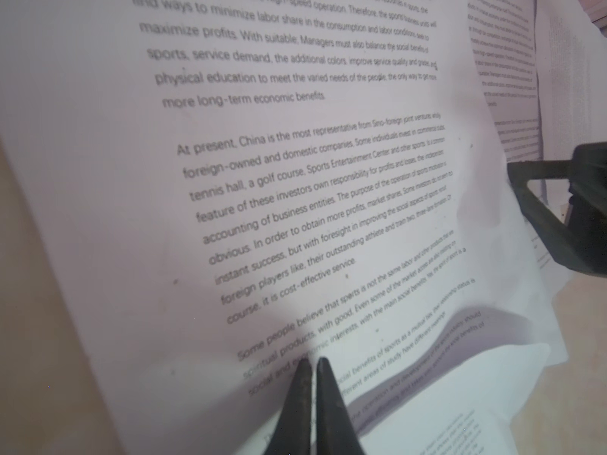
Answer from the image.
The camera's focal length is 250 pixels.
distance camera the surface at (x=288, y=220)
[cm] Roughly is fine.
9
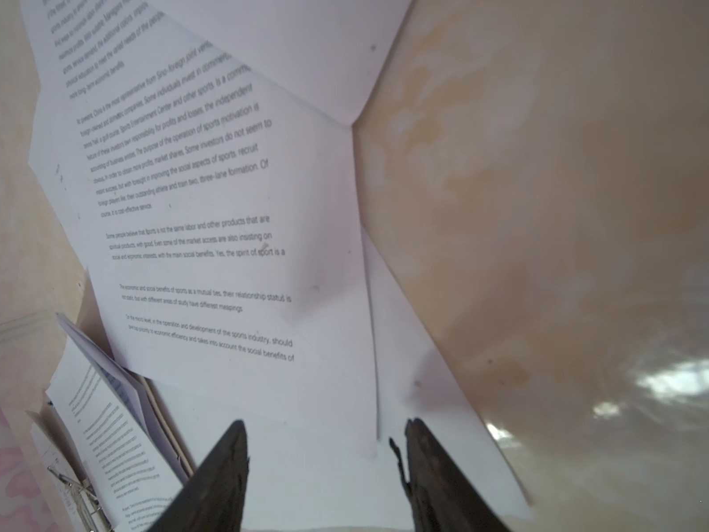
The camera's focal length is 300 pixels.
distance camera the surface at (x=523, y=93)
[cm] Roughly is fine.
8
